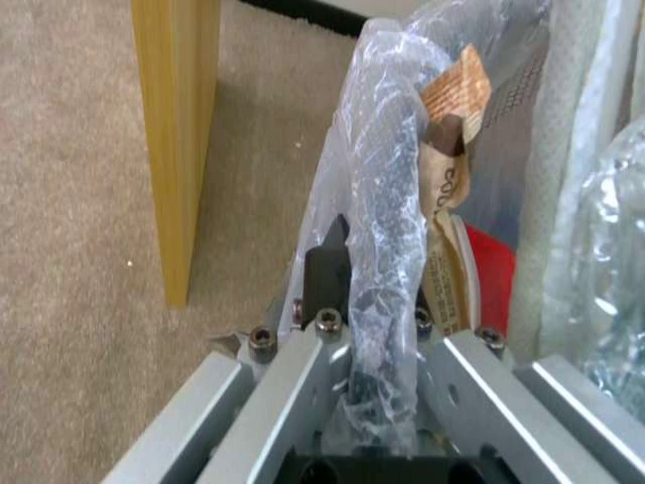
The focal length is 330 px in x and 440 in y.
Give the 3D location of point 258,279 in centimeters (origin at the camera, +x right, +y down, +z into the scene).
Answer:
(-9.4, 4.0, 48.9)

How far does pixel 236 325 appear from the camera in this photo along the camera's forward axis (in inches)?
17.71

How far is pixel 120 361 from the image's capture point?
1.267ft

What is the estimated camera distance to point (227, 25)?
737mm

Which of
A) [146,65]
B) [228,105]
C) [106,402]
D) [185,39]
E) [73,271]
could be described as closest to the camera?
[146,65]

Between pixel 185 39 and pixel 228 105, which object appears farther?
pixel 228 105

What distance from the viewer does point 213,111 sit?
61.0cm

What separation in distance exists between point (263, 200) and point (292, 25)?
0.44 metres

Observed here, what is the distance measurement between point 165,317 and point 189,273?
0.06 meters

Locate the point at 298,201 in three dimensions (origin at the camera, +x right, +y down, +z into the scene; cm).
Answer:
(-4.1, -5.5, 57.8)

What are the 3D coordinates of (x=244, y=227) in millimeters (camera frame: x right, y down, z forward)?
(-122, -18, 522)

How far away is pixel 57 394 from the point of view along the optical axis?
35.4 cm

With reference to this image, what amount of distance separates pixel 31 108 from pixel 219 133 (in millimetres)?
276

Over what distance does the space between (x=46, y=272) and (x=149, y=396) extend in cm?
17.9

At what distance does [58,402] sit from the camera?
351mm

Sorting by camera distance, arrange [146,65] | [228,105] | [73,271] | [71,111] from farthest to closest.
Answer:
[228,105] → [71,111] → [73,271] → [146,65]

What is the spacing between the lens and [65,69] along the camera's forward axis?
547mm

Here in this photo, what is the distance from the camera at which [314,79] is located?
29.42 inches

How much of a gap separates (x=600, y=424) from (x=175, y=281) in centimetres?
40.6

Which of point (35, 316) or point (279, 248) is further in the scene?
point (279, 248)

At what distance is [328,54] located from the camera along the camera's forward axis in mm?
810

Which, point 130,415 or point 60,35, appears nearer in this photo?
point 130,415

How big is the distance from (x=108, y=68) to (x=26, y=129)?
0.507 ft
